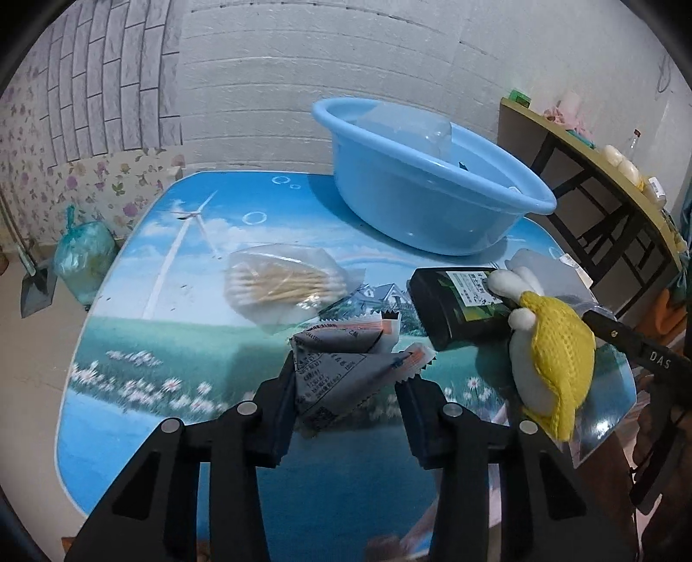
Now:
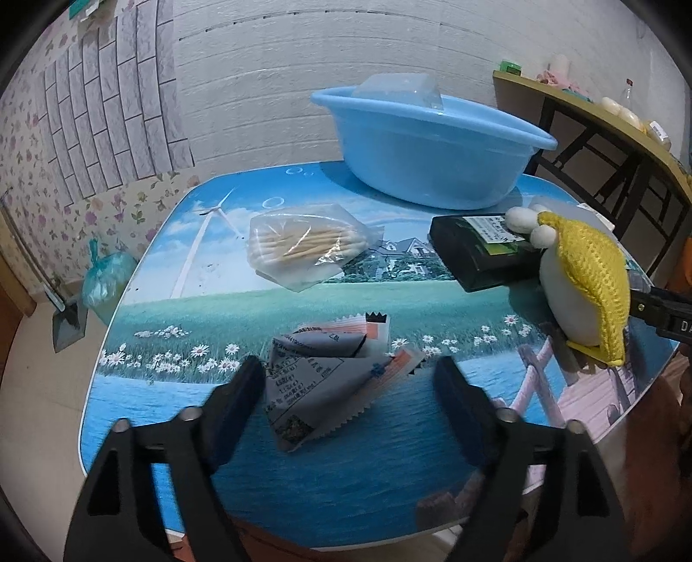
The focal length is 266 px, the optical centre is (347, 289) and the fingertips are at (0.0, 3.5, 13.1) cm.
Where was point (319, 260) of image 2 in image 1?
[295, 305]
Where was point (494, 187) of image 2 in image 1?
[483, 236]
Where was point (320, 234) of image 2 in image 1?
[300, 279]
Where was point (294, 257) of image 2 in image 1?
[271, 300]
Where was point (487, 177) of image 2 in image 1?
[478, 228]
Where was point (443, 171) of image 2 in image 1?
[435, 218]
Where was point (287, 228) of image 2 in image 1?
[267, 270]
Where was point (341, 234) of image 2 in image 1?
[321, 281]
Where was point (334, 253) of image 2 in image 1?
[311, 300]
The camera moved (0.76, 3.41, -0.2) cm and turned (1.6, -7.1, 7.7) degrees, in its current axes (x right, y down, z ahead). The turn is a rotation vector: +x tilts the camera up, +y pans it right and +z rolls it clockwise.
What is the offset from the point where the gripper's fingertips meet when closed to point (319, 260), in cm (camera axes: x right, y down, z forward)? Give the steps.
Match in image 1: (295, 305)
Lens distortion: small
Without the rotation = (295, 305) rotated by (-1.6, 7.1, -7.7) degrees = (331, 317)
Disparity in y = 317 − 260 = 57 px
Pixels from centre = 317 − 289 = 28 px
Depth = (focal length × move down − pixels from centre × move ahead) ÷ disparity = (266 × 3.41 − 28 × (-0.2)) ÷ 57 = (907.06 − (-5.6)) ÷ 57 = 912.66 ÷ 57 = 16.0 cm
Right of the camera = (x − centre x) × depth ÷ focal length = (319 − 347) × 16.0 ÷ 266 = -1.7 cm
Down from the camera = (y − centre y) × depth ÷ focal length = (260 − 289) × 16.0 ÷ 266 = -1.7 cm
Offset = (right, down, depth) − fingertips = (-1.7, -1.7, 16.0) − (0.0, 3.5, 13.1) = (-1.7, -5.2, 2.9) cm
Would the fingertips close on that exact spot? no
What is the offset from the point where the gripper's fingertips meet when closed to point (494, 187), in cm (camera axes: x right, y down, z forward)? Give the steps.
Match in image 1: (483, 236)
Lens distortion: too large to triangulate
Depth ≈ 19.7 cm
Right of the camera ≈ 13.1 cm
Down from the camera ≈ -9.0 cm
Offset = (right, down, depth) − fingertips = (13.1, -9.0, 19.7) − (0.0, 3.5, 13.1) = (13.1, -12.5, 6.6) cm
Would the fingertips close on that exact spot? no
